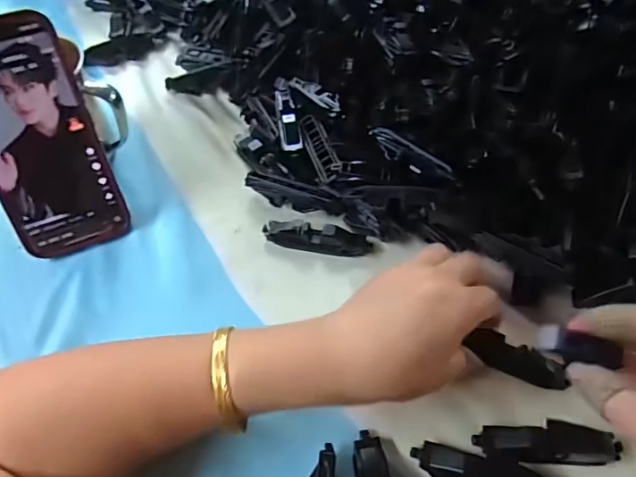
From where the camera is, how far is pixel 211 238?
381 millimetres

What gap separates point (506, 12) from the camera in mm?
361

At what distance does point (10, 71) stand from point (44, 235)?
0.115 meters

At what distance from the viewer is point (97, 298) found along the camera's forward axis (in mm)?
355

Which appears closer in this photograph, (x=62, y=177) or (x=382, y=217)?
(x=382, y=217)

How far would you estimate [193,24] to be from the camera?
49.6 cm

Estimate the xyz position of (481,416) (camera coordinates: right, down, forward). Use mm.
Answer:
(99, 107, 300)

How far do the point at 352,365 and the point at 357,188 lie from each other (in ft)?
0.521

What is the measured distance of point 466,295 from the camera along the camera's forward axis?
0.883ft

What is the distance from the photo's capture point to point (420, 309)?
0.851ft

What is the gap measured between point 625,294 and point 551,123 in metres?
0.122

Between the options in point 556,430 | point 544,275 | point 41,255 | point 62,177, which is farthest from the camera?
point 62,177

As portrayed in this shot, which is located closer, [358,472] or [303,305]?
[358,472]

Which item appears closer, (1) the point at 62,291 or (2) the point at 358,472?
(2) the point at 358,472

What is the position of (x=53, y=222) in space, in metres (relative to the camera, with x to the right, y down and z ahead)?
(-0.195, -0.011, 0.366)

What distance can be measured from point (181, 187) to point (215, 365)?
200mm

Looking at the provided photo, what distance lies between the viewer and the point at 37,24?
328 millimetres

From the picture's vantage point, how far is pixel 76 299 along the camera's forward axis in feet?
1.166

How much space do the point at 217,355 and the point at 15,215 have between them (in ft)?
0.682

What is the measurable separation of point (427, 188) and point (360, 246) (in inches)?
2.52

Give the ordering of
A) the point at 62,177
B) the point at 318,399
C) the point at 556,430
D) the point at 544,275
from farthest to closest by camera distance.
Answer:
the point at 62,177
the point at 544,275
the point at 556,430
the point at 318,399

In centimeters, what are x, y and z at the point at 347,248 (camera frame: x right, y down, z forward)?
(2.2, 0.8, 36.9)

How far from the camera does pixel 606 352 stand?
26.1cm
